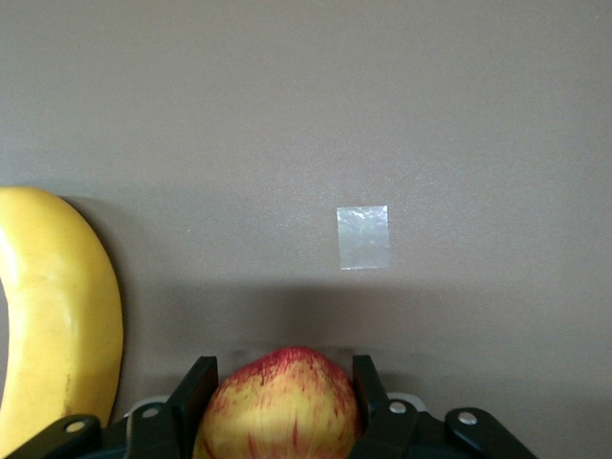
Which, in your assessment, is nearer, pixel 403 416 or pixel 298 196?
pixel 403 416

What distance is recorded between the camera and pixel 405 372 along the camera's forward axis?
17.0 cm

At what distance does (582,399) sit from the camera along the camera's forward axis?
0.541 ft

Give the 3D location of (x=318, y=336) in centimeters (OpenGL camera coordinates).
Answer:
(0.5, -4.8, -17.4)

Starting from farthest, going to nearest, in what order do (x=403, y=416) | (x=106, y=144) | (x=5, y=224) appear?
(x=106, y=144), (x=5, y=224), (x=403, y=416)

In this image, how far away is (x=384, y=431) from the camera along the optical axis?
9.9 cm

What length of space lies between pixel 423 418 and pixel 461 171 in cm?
11.0

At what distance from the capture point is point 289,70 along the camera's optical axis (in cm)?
18.1

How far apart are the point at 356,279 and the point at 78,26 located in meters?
0.191

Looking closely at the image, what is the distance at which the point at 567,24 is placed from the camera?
0.565 feet

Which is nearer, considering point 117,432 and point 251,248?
point 117,432

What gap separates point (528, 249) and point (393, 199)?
0.215 feet

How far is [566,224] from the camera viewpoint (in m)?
0.169

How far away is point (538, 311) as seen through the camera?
0.168 metres

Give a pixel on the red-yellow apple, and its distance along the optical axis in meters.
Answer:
(282,402), 0.124 meters

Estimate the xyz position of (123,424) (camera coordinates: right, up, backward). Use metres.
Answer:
(-0.058, -0.060, -0.115)

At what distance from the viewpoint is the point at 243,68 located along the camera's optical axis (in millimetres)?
182

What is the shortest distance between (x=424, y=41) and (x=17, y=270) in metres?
0.208
